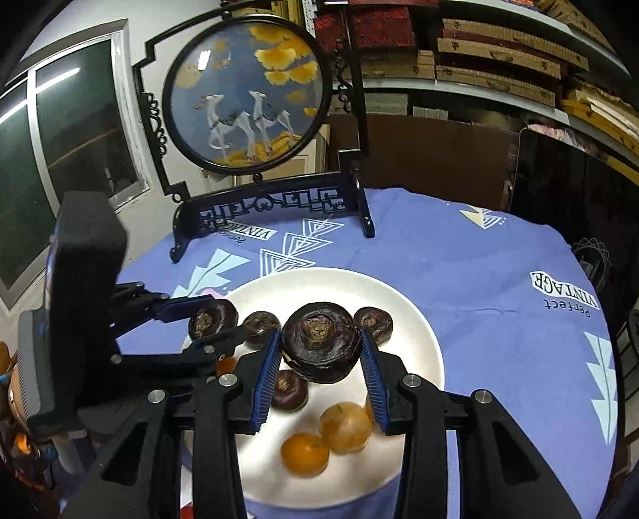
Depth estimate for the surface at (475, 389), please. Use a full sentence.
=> The surface at (475, 389) is at a depth of 18.4 cm.
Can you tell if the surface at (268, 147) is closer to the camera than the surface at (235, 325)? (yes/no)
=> no
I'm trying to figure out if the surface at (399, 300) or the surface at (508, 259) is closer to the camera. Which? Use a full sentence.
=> Checking the surface at (399, 300) against the surface at (508, 259), the one with less depth is the surface at (399, 300).
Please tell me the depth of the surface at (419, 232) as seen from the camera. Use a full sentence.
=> Relative to the camera, the surface at (419, 232) sits at a depth of 39.8 cm.
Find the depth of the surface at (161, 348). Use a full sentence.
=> The camera is separated from the surface at (161, 348) by 26.7 cm.
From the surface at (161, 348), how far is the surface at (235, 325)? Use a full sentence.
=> Between the surface at (161, 348) and the surface at (235, 325), the distance is 17.7 cm.
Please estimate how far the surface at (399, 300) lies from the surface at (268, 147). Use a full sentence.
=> From the surface at (399, 300) to the surface at (268, 147) it is 32.7 cm.
